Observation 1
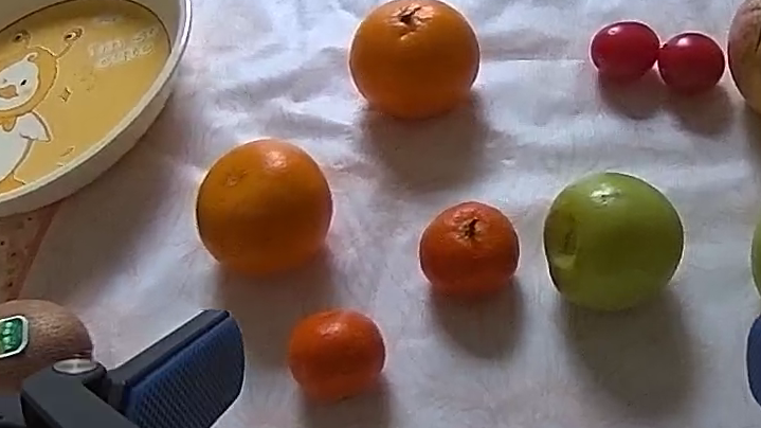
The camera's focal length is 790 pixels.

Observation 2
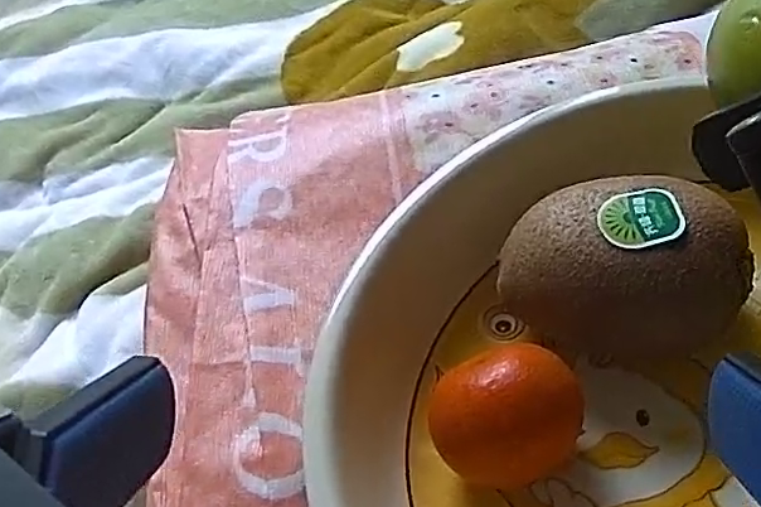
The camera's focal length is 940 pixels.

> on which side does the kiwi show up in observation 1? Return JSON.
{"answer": "left"}
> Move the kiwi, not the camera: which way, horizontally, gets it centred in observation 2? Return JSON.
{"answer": "left"}
